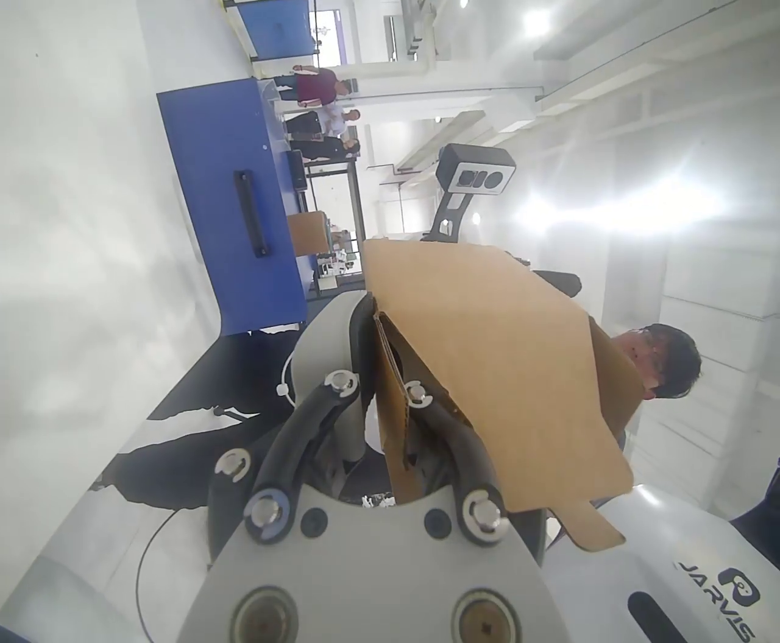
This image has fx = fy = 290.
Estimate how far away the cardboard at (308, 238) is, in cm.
56.7
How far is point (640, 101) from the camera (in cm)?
378.4
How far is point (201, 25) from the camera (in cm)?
238.1
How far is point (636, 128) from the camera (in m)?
3.94
